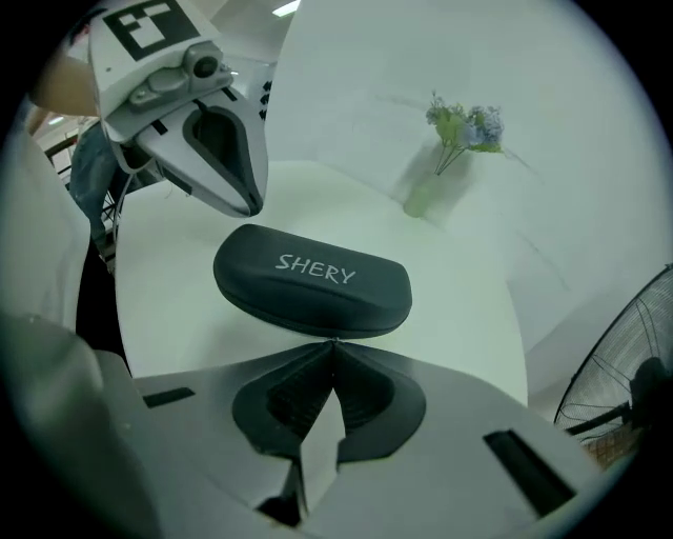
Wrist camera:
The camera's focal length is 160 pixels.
From where the picture was taken, the spot at (x=391, y=218) is about 363 millimeters away.
Looking at the spot at (x=277, y=218) and the spot at (x=229, y=211), what sits nearer the lens is the spot at (x=229, y=211).
The depth of the spot at (x=401, y=214) is 402 millimeters.
Of the spot at (x=437, y=144) and the spot at (x=341, y=156), nearest the camera position is the spot at (x=437, y=144).
